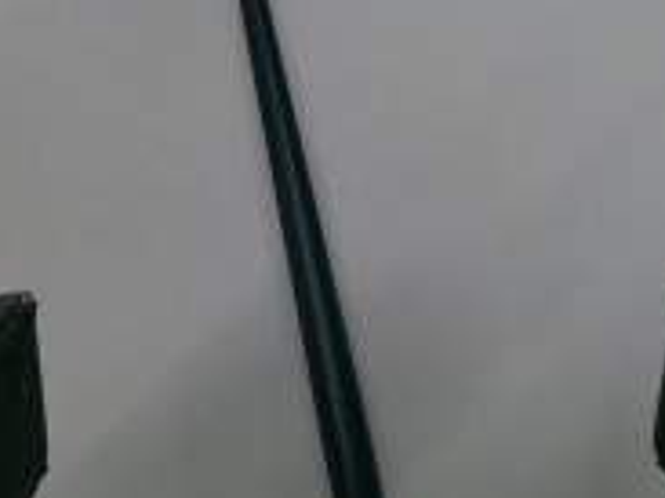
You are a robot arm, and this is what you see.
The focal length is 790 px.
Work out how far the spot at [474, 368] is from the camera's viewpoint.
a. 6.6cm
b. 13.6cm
b
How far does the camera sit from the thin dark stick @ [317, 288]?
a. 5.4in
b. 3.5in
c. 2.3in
a
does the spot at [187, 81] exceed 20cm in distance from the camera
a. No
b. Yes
a
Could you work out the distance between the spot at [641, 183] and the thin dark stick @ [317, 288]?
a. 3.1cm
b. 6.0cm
b
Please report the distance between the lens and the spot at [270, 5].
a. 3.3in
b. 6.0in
b
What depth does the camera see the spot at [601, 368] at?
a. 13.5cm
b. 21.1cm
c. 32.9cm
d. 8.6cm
a
